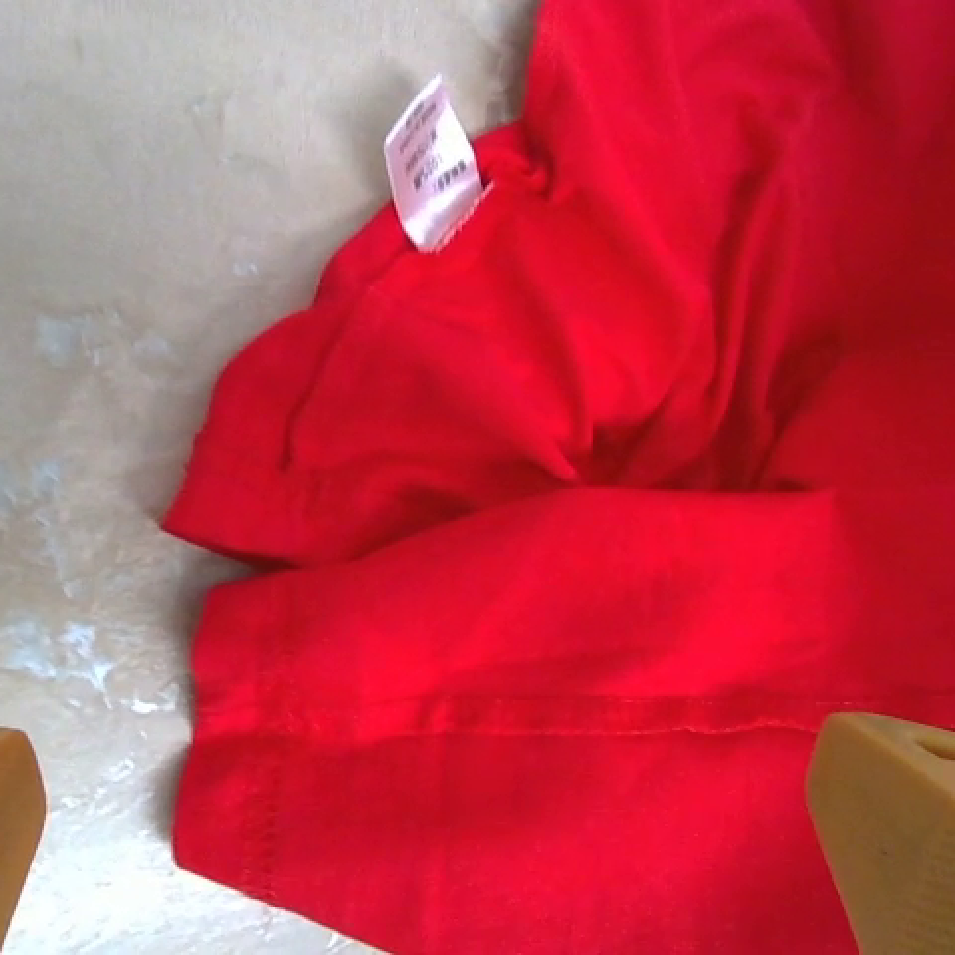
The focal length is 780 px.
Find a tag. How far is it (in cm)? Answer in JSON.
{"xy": [432, 170], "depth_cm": 19.2}
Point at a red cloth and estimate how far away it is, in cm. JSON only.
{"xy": [663, 538], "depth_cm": 19.4}
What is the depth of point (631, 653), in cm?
18.8
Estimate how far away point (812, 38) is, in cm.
25.7
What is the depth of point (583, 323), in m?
0.211
